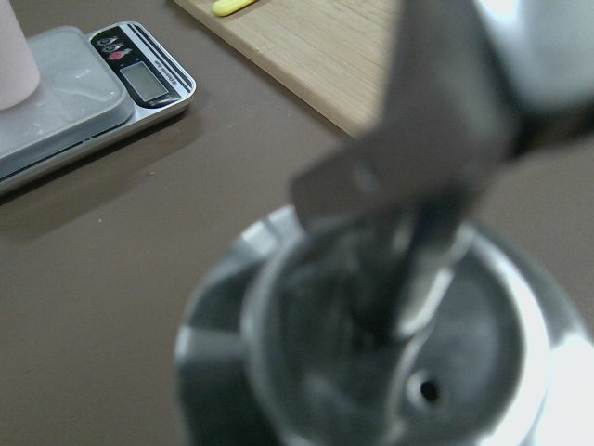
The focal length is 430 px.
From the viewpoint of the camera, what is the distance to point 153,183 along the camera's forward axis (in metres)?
0.317

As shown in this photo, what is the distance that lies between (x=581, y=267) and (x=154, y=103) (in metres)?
0.320

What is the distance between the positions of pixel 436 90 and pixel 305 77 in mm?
268

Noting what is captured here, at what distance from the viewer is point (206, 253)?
0.280 m

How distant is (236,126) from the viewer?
1.145 ft

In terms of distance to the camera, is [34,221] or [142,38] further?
[142,38]

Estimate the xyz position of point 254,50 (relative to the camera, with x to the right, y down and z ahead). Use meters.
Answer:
(-0.039, -0.154, 0.387)

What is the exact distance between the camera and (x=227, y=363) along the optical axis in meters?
0.179

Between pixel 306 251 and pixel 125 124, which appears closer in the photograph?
pixel 306 251

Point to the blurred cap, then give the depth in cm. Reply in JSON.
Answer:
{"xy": [371, 352], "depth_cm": 17.1}

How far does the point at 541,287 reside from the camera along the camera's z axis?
0.804 ft

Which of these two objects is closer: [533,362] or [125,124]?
[533,362]

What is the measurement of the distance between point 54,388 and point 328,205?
185mm

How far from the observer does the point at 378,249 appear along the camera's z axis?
0.157 metres

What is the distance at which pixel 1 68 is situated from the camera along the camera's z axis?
29.1 cm

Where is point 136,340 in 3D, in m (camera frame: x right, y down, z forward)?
(-0.093, 0.068, 0.247)

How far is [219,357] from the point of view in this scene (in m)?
0.185

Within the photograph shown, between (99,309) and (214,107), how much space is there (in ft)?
0.624
